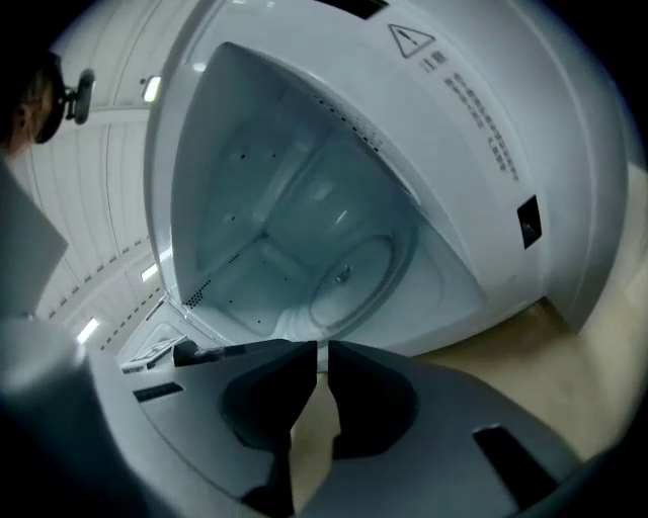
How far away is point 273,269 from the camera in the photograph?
0.352 metres

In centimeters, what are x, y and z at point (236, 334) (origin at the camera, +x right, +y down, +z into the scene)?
(-13.6, 11.5, 21.7)

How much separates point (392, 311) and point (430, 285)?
0.040 meters

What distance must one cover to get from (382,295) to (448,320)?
0.078 meters

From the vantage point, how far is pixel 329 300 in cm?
25.0

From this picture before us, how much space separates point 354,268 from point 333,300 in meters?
0.064

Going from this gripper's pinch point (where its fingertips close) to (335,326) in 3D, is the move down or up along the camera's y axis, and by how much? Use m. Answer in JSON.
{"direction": "down", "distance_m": 0.027}

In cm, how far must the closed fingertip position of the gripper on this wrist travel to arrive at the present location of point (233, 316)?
19.2

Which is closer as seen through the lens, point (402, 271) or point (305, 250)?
point (402, 271)

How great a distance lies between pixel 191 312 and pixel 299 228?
0.860ft

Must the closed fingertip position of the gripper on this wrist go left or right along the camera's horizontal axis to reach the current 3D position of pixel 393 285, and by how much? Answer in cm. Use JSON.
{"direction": "right", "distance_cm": 8.3}

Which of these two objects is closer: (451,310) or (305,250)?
(451,310)

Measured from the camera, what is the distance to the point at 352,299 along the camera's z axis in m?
0.197

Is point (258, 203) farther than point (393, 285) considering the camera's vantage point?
Yes

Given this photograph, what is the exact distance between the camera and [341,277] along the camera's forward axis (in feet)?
0.885

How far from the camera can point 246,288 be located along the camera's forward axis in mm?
280

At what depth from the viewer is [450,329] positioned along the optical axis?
0.076m

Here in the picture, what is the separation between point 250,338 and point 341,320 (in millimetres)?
160

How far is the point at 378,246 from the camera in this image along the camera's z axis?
231 mm

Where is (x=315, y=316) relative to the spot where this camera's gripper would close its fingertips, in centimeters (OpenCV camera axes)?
(-0.1, 3.6, 14.4)

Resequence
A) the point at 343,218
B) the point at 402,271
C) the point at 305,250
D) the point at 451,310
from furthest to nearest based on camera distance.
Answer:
the point at 305,250, the point at 343,218, the point at 402,271, the point at 451,310

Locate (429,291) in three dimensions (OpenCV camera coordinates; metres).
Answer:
(0.085, 0.022, 0.103)

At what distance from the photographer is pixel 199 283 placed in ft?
0.663

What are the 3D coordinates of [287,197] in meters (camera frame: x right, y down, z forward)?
(-0.069, -0.138, 0.300)

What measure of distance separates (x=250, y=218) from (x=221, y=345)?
0.225 metres

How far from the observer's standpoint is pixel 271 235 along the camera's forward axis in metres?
0.369

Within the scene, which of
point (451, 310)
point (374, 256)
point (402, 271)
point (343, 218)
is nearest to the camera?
point (451, 310)
